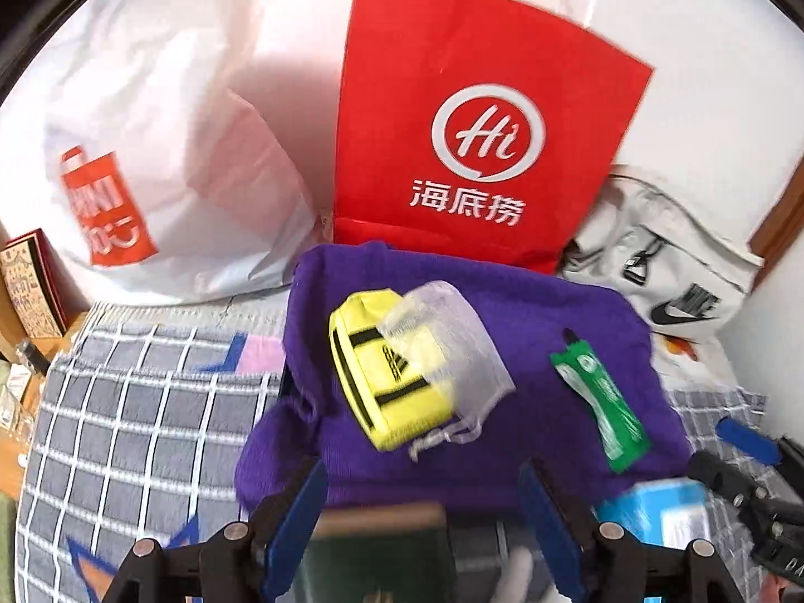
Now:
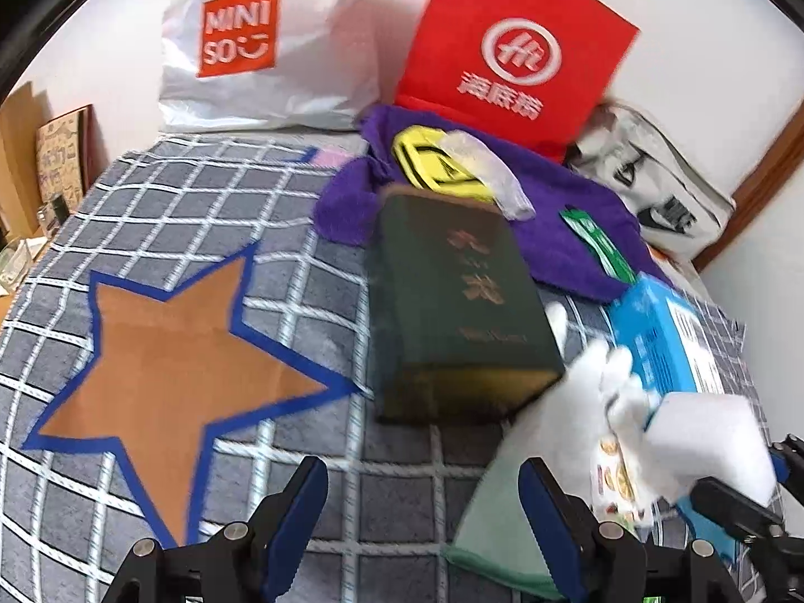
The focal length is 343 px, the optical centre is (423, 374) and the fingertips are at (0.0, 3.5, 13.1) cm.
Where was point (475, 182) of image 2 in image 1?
[426, 388]
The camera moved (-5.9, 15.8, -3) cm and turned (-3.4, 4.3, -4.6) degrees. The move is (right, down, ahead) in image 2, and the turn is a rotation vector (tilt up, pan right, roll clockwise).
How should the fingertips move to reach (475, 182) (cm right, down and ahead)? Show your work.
Match in image 1: (426, 388)
Lens distortion: too large to triangulate
Depth by eye ≈ 25.8 cm
Right of the camera ≈ 4.5 cm
Down from the camera ≈ -16.5 cm
From the fingertips = (right, down, depth) - fingertips = (4.5, -16.5, 25.8) - (0.0, 3.5, 13.1) = (4.5, -20.0, 12.7) cm
If I closed now, would that point be between the fingertips? no
